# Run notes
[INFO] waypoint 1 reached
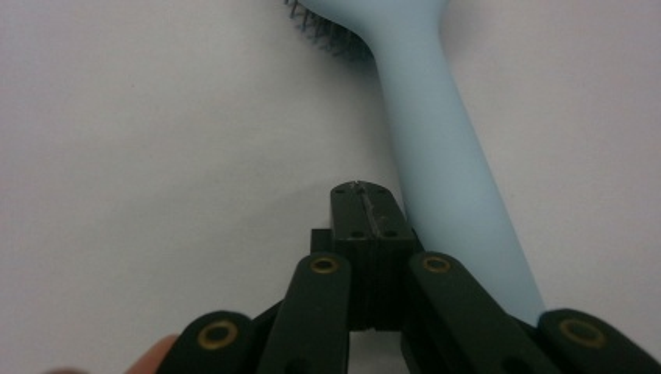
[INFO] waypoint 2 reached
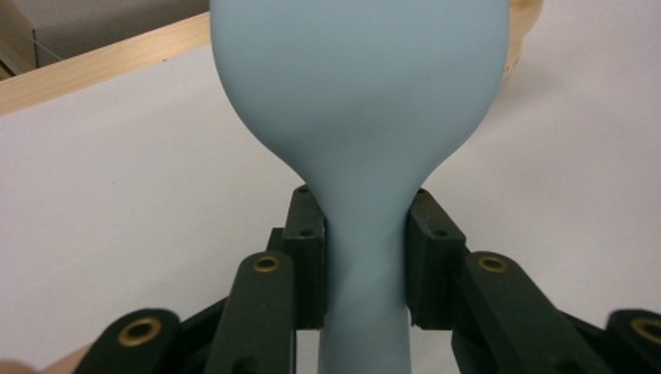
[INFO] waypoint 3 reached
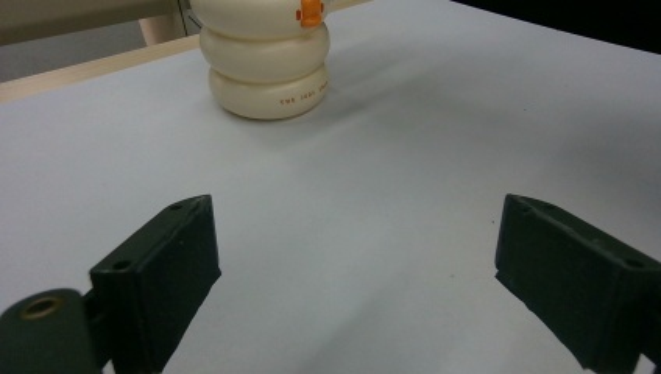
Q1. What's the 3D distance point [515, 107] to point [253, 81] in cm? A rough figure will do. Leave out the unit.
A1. 24

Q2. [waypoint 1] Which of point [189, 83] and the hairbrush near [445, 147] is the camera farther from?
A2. point [189, 83]

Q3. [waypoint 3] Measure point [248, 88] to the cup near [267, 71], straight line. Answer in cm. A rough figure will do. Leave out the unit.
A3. 2

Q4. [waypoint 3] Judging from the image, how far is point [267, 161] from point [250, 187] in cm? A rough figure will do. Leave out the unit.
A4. 3

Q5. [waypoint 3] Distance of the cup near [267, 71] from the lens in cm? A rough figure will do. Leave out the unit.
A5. 25

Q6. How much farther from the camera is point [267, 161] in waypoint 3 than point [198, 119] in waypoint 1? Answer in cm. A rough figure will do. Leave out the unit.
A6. 11

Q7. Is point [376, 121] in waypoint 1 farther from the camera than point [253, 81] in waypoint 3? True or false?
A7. False

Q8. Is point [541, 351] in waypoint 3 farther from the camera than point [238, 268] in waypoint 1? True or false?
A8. True

